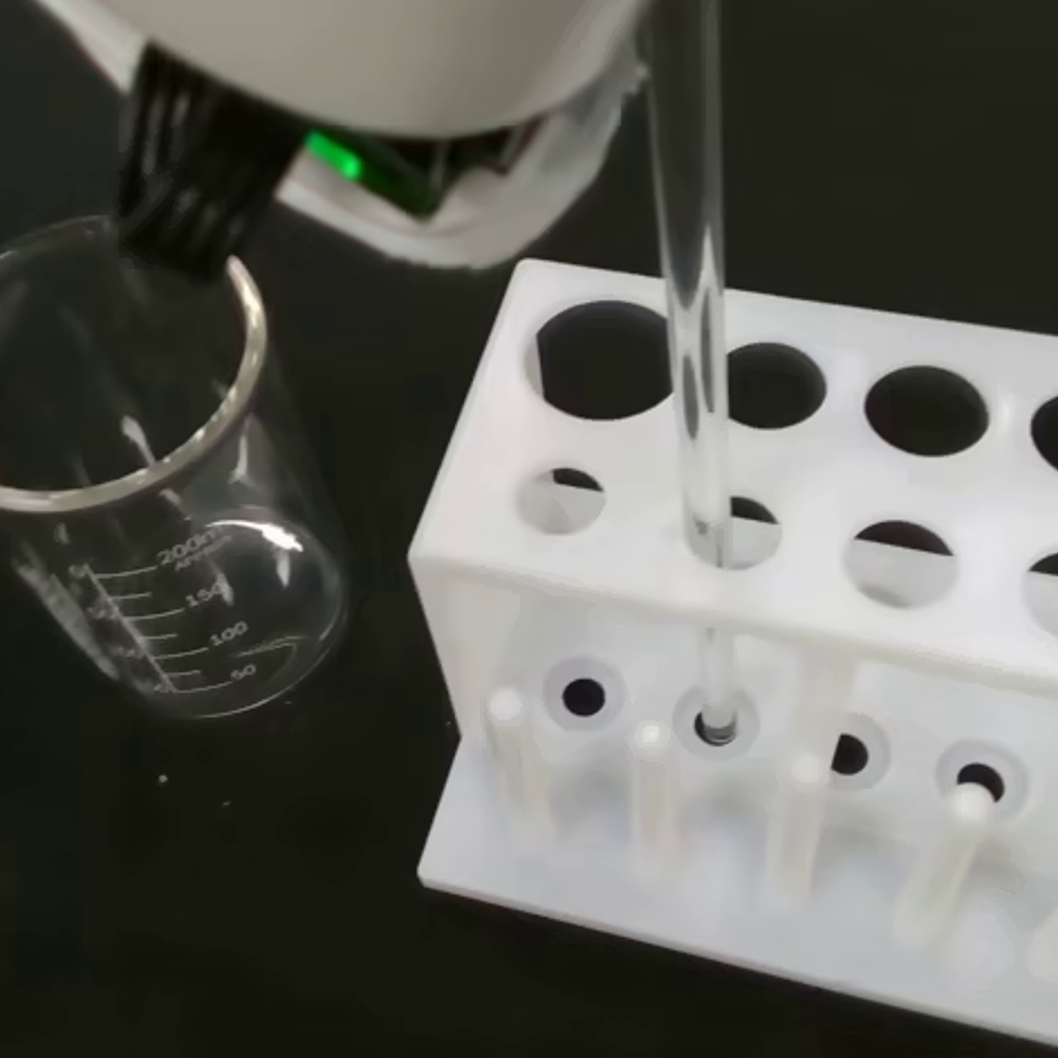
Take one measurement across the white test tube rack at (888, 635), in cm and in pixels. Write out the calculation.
True size ≈ 13.2 cm
Edges: (811, 983), (909, 318)
Size in the image = sqrt((909 - 811)^2 + (983 - 318)^2) = 672 px
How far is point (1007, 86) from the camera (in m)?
0.41
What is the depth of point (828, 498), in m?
0.23
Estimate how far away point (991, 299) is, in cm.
36.4
